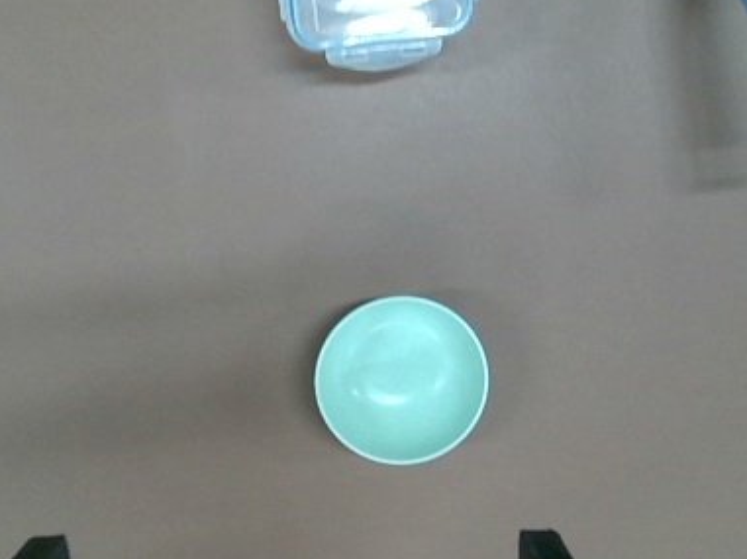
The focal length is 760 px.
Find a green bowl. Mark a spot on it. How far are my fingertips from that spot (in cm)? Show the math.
Where the fingertips would meet: pixel (296, 546), depth ≈ 16.4 cm
Green bowl: pixel (400, 369), depth ≈ 63.0 cm
Ahead = object depth - fingertip depth = 63.0 - 16.4 = 46.6 cm
Right of the fingertips ≈ 5.6 cm
Down from the fingertips ≈ 2.3 cm
Straight-line distance = sqrt(ahead^2 + right^2 + down^2) = sqrt(46.6^2 + 5.6^2 + 2.3^2) = 47.0 cm
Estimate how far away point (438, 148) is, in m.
0.609
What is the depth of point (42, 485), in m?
0.648
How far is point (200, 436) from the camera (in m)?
0.642
